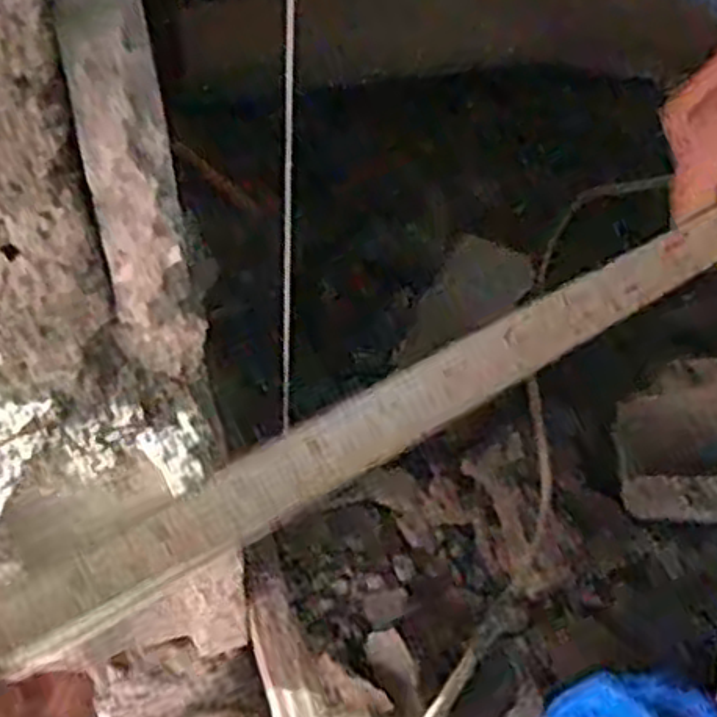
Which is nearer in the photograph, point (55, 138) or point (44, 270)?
point (55, 138)

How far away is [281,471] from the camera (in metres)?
0.29

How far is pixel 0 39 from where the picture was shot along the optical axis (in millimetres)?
202

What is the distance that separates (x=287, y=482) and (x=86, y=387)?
0.08 metres

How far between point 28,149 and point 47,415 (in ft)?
0.39

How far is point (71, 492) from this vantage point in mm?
333

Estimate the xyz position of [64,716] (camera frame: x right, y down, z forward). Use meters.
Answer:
(-0.078, 0.095, 0.270)

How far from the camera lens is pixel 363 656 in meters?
0.55

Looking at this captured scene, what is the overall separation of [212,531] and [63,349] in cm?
7.9

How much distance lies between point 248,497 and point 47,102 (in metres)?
0.12

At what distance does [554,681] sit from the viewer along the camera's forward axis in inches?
21.92

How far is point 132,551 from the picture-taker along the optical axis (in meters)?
0.27

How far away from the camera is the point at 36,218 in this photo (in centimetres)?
26.1

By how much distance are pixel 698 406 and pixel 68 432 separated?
382 millimetres

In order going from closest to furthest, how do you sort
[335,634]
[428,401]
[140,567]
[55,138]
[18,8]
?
[18,8]
[55,138]
[140,567]
[428,401]
[335,634]

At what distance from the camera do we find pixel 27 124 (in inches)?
8.84

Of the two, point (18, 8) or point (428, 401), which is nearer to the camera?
point (18, 8)

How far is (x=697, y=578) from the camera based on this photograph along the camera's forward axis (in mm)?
575

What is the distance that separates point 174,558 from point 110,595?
0.064 ft

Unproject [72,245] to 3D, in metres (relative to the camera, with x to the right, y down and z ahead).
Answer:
(-0.077, -0.031, 0.270)

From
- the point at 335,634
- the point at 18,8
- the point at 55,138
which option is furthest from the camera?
the point at 335,634

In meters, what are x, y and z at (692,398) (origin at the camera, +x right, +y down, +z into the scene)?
(0.190, 0.022, 0.580)

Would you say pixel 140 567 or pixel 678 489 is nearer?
pixel 140 567
